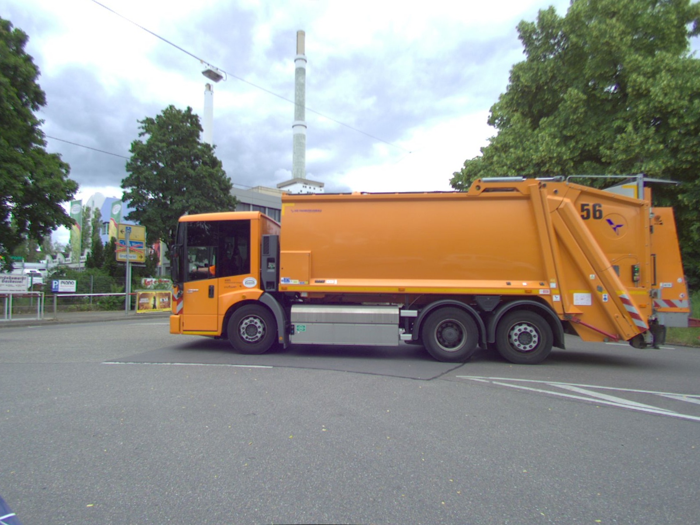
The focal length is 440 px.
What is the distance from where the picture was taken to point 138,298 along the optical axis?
21101mm

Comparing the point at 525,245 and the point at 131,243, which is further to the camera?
the point at 131,243

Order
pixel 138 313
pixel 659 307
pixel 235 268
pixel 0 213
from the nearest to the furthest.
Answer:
pixel 659 307 → pixel 235 268 → pixel 138 313 → pixel 0 213

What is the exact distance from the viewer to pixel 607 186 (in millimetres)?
8257

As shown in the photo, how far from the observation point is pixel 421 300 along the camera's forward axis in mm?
8542

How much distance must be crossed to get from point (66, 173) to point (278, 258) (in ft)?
56.3

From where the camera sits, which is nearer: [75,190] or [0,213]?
[75,190]

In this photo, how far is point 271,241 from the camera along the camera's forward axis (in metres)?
8.59

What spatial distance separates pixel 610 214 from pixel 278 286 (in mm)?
6216

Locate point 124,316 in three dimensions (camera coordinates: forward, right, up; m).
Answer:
(17.50, -9.43, -2.18)

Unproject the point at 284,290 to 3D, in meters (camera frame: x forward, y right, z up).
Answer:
(8.67, -1.34, -0.55)

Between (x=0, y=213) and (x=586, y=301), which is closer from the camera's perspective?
(x=586, y=301)

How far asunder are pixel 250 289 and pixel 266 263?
0.60 meters

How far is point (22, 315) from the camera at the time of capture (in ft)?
53.8

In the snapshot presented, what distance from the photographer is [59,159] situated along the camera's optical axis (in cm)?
2024

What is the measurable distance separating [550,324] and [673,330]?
1915 millimetres

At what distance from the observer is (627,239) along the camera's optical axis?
818 cm

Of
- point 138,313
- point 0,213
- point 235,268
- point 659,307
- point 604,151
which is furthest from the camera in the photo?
point 0,213

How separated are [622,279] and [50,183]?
63.8ft

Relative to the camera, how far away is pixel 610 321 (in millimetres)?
8032

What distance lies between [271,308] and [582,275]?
5718 millimetres

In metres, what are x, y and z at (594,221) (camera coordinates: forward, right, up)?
(8.15, 4.34, 0.71)

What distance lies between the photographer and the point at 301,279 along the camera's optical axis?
8.53m
